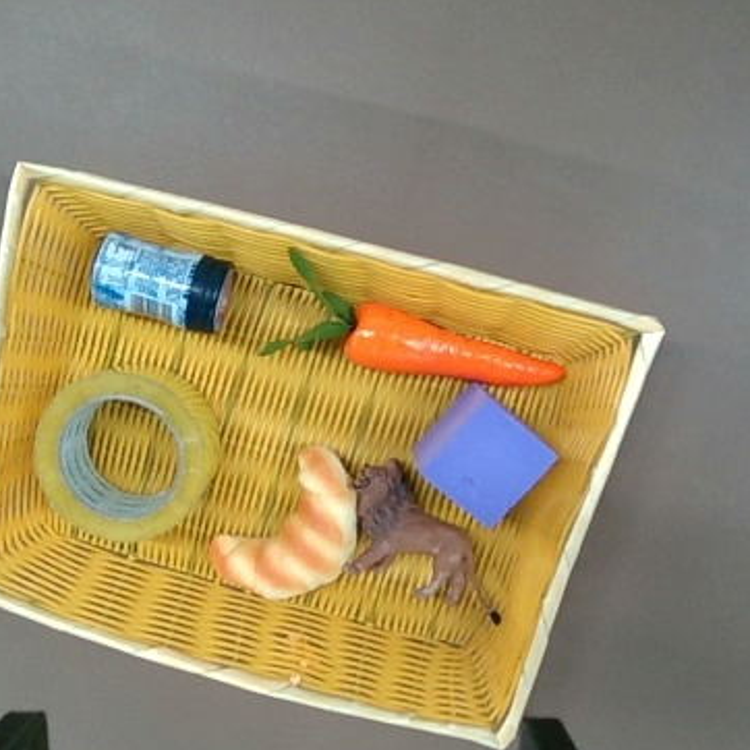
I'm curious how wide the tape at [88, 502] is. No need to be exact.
About 12 cm.

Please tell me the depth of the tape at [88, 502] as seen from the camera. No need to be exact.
About 53 cm.

